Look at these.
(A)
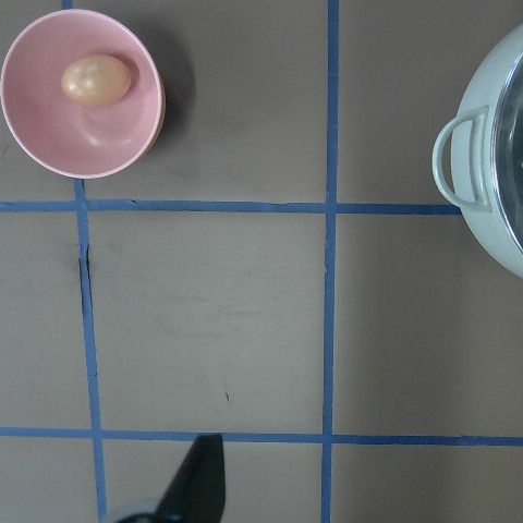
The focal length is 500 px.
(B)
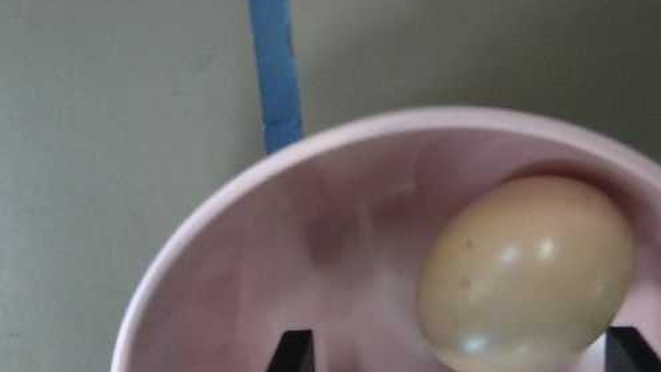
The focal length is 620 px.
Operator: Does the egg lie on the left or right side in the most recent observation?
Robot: right
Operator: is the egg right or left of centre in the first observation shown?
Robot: left
